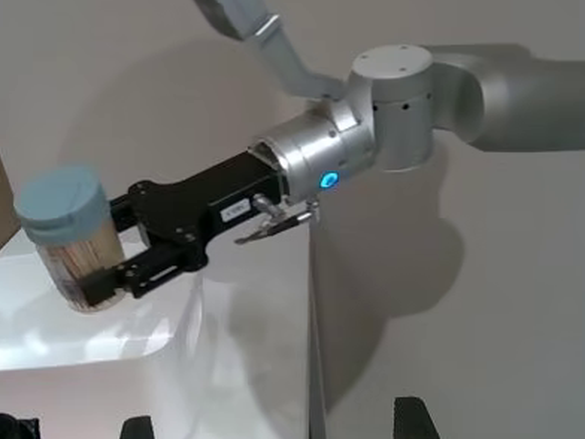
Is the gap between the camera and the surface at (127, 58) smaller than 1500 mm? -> yes
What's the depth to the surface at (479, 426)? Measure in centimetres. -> 118.3
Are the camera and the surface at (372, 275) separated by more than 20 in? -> yes
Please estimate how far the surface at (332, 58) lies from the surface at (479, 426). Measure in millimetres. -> 789
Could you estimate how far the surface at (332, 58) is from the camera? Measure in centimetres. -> 83.9
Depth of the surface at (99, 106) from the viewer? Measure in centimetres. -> 86.5
